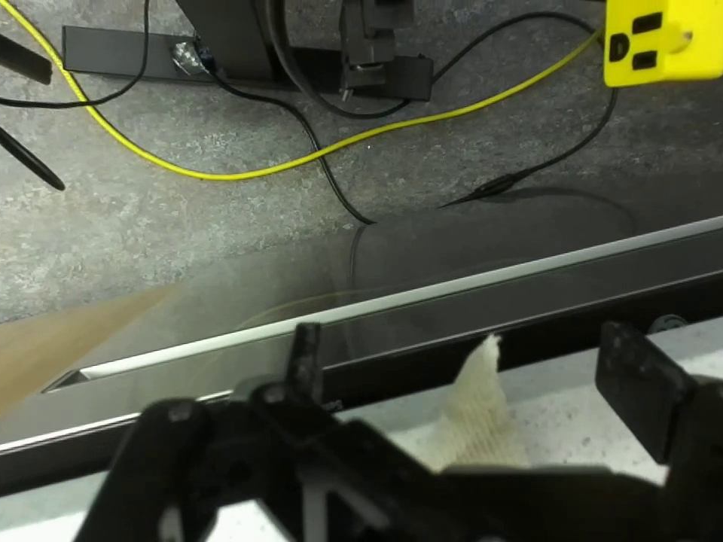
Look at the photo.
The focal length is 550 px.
**Tell me if the surface at (49, 250) is farther away than the surface at (258, 436). Write 1 for yes and 0 for no.**
1

**Tell me if the surface at (23, 359) is farther away than the surface at (459, 123). Write 1 for yes and 0 for no.**
0

**How far off is the surface at (446, 87) from whoever took this picture? I need it in centimeters.**
Roughly 106.6 cm.

**Say the depth of the surface at (213, 105). I need it in centimeters.**
Roughly 103.3 cm.

**what is distance of the surface at (675, 119) to the camera
I need it in centimeters.**
Roughly 112.2 cm.

